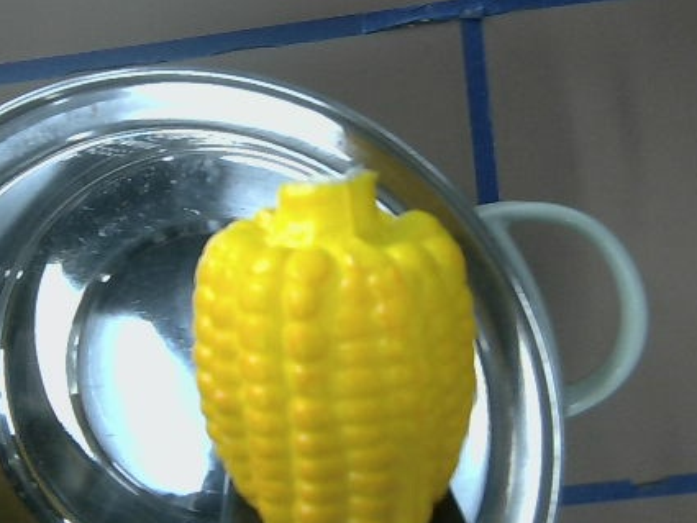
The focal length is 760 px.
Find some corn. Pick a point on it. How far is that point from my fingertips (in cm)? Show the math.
Where the fingertips would meet: at (335, 511), depth ≈ 16.0 cm
Corn: at (335, 328), depth ≈ 12.2 cm
Forward = object depth - fingertip depth = 12.2 - 16.0 = -3.8 cm
Right of the fingertips ≈ -0.3 cm
Down from the fingertips ≈ -4.3 cm
Total distance = √(forward² + right² + down²) = √((-3.8)² + (-0.3)² + (-4.3)²) = 5.7 cm
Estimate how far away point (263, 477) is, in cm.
13.0
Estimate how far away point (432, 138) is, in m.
0.359
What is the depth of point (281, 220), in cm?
13.1
